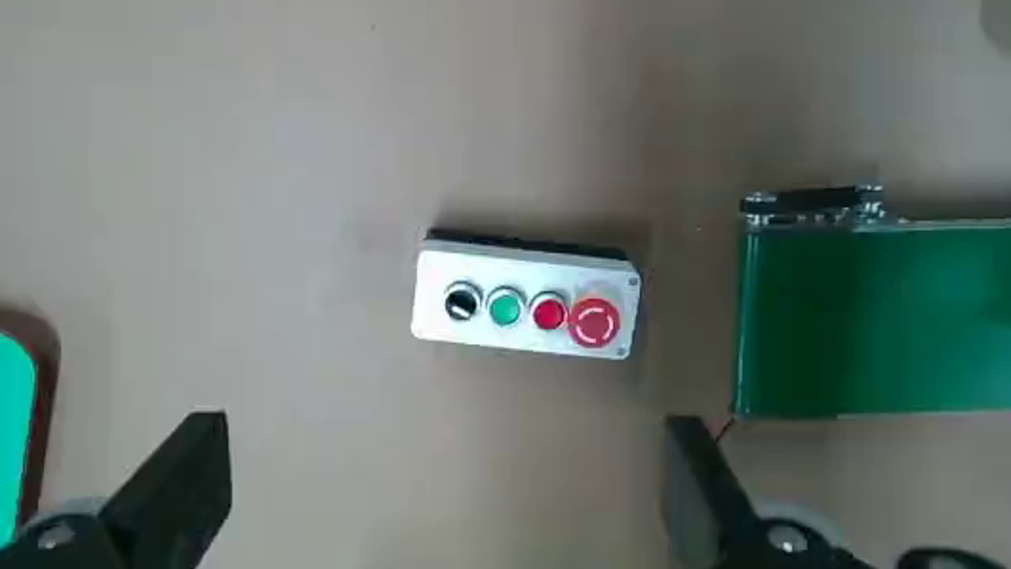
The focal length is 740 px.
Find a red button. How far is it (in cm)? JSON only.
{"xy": [594, 320], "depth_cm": 54.7}
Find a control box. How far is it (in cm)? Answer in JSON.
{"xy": [553, 299], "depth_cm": 55.5}
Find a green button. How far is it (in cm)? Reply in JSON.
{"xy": [507, 305], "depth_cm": 55.3}
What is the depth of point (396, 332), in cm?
63.6
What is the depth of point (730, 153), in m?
0.612
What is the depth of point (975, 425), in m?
0.661
